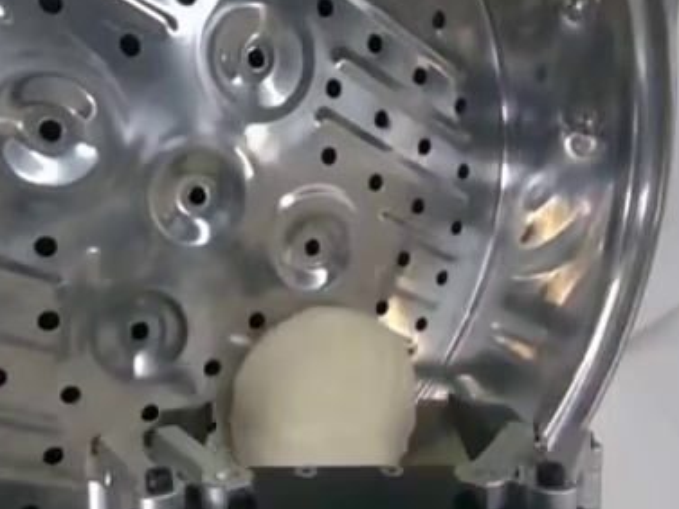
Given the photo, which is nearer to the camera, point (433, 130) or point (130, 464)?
point (130, 464)

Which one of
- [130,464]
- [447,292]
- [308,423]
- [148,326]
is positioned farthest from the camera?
[447,292]

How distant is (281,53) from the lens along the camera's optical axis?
209mm

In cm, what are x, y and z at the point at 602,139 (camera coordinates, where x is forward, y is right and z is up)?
(22.4, 9.6, 4.2)

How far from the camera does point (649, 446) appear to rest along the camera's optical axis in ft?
1.637

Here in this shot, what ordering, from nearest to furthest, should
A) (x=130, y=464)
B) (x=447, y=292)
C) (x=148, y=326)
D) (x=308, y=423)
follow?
(x=130, y=464), (x=148, y=326), (x=308, y=423), (x=447, y=292)

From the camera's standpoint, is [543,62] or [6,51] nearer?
[6,51]

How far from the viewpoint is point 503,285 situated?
262 mm

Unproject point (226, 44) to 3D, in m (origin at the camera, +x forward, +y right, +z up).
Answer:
(0.198, -0.038, 0.070)

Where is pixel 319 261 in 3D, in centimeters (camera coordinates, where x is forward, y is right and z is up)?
(23.4, -0.8, -0.3)

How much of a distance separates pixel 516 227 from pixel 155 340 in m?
0.155

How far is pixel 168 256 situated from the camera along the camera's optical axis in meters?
0.202

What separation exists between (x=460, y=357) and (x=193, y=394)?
0.391ft

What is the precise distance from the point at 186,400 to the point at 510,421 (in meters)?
0.129

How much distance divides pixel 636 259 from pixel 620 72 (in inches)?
2.64

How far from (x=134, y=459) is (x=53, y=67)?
0.379 feet

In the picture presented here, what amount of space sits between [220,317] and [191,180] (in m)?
0.052

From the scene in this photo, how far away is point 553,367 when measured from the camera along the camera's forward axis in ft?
0.825

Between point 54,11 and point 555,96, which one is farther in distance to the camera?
point 555,96

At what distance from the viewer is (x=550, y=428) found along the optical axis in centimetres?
25.6

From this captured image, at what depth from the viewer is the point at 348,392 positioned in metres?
0.236

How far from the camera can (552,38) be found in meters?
0.224

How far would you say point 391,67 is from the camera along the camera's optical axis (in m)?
0.232
